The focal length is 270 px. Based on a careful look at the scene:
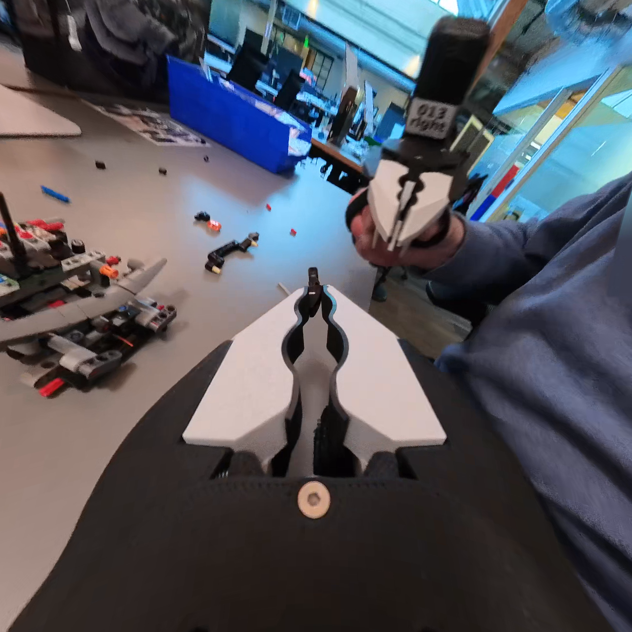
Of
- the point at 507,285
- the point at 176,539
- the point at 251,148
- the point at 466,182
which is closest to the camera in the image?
the point at 176,539

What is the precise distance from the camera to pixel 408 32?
483.4cm

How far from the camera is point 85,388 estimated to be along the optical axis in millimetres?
150

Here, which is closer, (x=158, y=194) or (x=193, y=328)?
(x=193, y=328)

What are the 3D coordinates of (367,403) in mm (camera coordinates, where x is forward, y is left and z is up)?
(72, -14, -24)

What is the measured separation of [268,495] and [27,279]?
19.1 centimetres

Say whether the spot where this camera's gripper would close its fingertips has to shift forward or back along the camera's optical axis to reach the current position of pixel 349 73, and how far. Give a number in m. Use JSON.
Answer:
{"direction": "forward", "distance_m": 1.690}

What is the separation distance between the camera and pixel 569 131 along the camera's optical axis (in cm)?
307.0

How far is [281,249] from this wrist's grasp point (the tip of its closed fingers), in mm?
237

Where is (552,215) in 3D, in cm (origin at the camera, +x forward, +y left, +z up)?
(34.5, -30.7, 13.1)

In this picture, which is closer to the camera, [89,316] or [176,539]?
[176,539]

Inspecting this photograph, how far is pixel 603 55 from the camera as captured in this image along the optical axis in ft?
10.252

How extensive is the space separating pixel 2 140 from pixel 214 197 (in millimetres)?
215

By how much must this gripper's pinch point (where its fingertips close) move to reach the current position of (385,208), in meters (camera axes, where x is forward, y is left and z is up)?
(0.034, -0.049, 0.060)

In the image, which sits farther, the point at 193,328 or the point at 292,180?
the point at 292,180

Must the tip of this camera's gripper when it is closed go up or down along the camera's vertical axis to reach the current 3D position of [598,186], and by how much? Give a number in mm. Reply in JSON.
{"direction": "up", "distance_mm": 1133}

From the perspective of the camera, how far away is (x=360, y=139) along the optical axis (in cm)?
295.7

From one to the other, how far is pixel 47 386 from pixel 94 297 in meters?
0.051

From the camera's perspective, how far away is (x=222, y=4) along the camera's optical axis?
4724 millimetres

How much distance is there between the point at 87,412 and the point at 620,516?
0.310m

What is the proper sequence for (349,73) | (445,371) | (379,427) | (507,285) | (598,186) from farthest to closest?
(598,186) > (349,73) > (507,285) > (445,371) > (379,427)

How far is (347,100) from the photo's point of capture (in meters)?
1.709

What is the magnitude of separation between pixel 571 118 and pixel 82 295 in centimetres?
476.2

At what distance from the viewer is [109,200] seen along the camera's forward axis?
28.2cm

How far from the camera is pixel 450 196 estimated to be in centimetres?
20.2

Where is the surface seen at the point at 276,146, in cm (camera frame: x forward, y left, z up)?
(57.9, 8.7, 37.0)

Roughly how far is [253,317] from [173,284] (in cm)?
7.5
